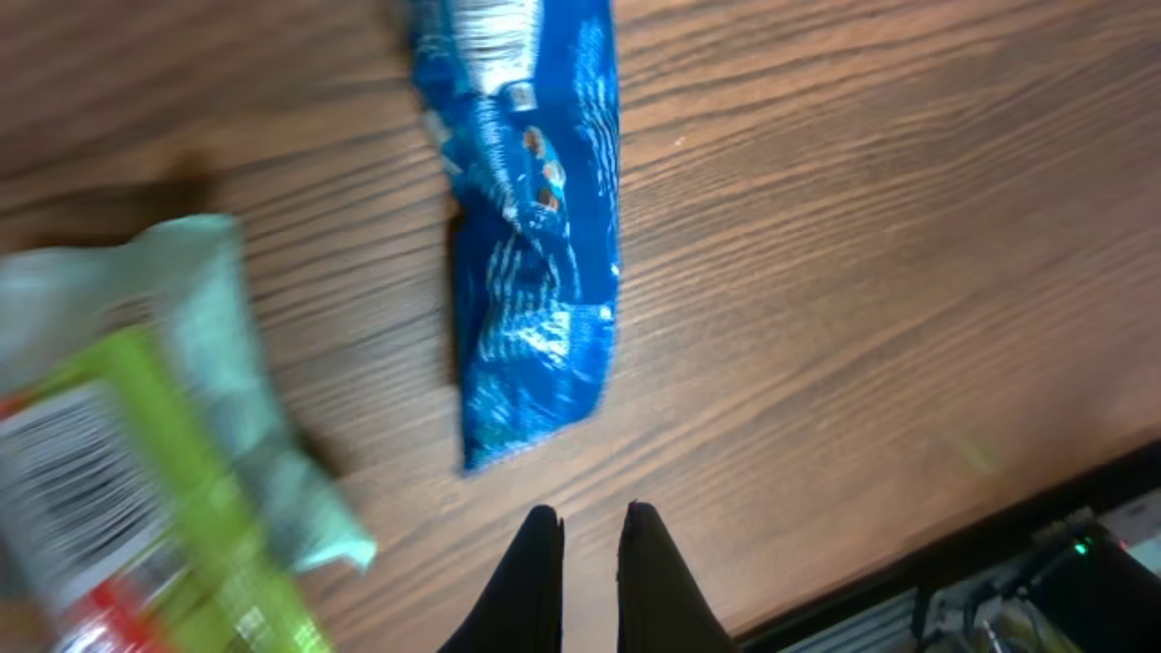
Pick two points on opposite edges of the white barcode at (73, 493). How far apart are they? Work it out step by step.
Physical span ≈ 3.9 cm
Endpoints: (30, 409), (114, 572)
Span in pixels = √((114 − 30)² + (572 − 409)²) = 183 px
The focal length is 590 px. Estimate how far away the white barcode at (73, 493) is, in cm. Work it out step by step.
Distance = focal length × physical span / span in pixels = 590 × 3.9 / 183 = 12.6 cm
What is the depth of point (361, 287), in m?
0.182
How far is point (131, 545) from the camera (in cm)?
12.9
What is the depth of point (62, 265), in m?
0.144
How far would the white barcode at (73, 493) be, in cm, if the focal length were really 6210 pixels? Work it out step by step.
Distance = focal length × physical span / span in pixels = 6210 × 3.9 / 183 = 132.3 cm
